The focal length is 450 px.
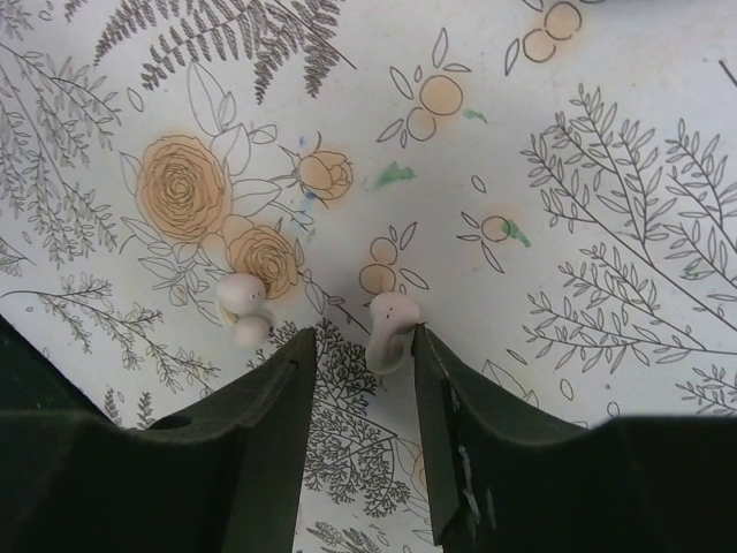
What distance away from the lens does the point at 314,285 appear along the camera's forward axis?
0.527 feet

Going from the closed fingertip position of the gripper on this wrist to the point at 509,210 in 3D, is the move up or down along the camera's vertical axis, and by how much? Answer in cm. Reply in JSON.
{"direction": "up", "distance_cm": 4.1}

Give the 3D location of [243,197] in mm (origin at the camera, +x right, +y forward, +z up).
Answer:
(-44, 160, 30)

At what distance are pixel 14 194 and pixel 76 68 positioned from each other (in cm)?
6.3

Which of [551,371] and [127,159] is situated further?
[127,159]

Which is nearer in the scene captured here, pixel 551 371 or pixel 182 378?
pixel 551 371

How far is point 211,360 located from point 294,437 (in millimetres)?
90

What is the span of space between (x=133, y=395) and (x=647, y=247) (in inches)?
8.12

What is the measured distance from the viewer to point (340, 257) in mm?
155

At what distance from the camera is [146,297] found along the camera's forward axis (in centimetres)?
18.3

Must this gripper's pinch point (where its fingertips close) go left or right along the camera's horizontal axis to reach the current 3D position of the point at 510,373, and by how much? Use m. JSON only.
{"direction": "right", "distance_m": 0.048}

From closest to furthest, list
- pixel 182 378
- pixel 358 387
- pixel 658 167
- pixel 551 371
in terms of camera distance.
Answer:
pixel 658 167, pixel 551 371, pixel 358 387, pixel 182 378

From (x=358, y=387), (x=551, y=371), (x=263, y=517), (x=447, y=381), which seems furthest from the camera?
(x=358, y=387)

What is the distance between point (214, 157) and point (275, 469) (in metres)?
0.114

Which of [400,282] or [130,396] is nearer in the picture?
[400,282]

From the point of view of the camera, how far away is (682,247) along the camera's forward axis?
0.415 ft

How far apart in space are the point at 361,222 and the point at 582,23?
0.274 feet

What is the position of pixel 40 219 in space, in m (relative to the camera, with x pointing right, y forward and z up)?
(-0.138, 0.188, 0.026)

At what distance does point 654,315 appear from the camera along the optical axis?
0.133 metres

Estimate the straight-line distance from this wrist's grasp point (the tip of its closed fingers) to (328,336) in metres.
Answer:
0.020

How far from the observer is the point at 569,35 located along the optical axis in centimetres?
12.1

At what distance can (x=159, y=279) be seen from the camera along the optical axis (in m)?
0.179

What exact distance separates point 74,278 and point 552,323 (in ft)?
0.624

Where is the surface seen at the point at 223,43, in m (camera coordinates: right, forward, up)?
(-0.048, 0.148, 0.079)

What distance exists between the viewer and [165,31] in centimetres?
15.3

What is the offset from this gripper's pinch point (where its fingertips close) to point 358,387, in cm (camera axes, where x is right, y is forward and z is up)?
(-0.2, 1.7, -2.0)

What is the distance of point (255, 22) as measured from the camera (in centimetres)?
14.4
